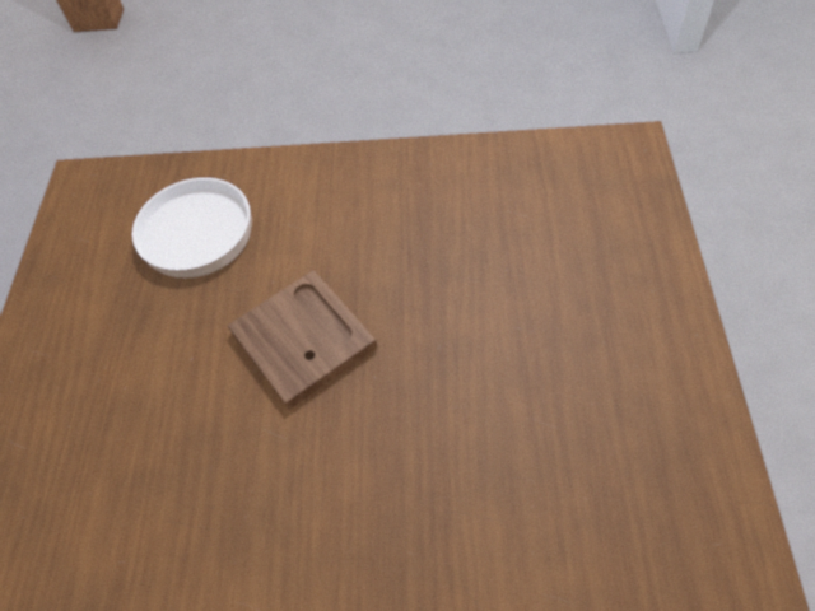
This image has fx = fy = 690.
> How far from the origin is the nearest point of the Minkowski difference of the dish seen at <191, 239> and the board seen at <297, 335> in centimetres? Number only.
5.2
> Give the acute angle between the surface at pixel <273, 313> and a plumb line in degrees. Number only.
90
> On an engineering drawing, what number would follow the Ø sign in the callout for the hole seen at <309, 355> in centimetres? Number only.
0.8
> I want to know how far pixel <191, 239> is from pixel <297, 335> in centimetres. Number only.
13.0
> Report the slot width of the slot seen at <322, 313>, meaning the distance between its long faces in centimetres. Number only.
1.6
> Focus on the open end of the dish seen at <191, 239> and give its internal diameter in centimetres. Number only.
8.6
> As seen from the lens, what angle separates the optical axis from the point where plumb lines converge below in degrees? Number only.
33
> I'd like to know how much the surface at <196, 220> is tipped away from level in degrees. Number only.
0
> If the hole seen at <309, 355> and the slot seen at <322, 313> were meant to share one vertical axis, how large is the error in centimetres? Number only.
3.3
